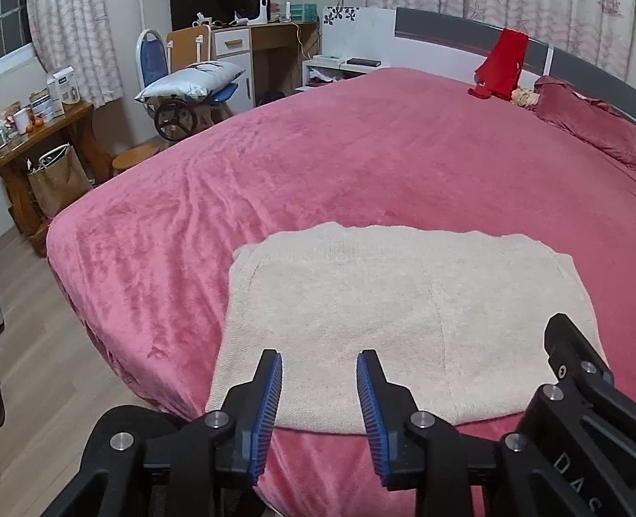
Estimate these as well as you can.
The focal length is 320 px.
How much farther than the cream knitted garment seen at (397, 322) is the pink bed seen at (326, 172) from the camera, in inches?
Answer: 10.5in
Please identify which of point (228, 15) and point (509, 65) is nearest the camera.
Answer: point (509, 65)
Which lies at the greater depth: point (397, 39) or point (440, 351)?
Answer: point (397, 39)
Which is the more distant of point (261, 172) and point (363, 92)?
Answer: point (363, 92)
how far away is point (261, 172) from the pink bed seen at (326, 172)
Give it in inches.
Answer: 5.4in
